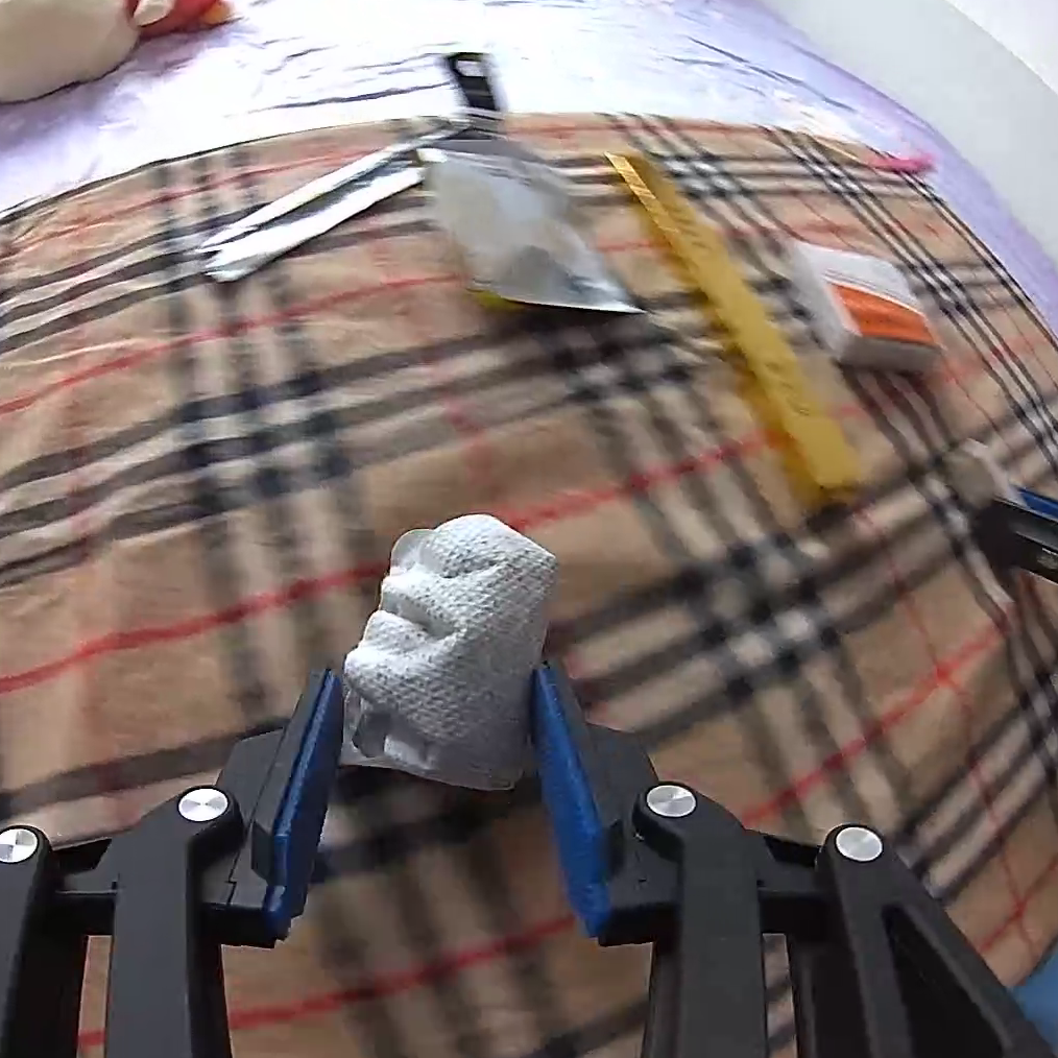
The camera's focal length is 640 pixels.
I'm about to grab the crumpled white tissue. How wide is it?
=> 3.4 cm
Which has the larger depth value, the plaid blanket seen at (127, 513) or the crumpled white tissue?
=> the plaid blanket
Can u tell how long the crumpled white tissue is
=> 5.0 cm
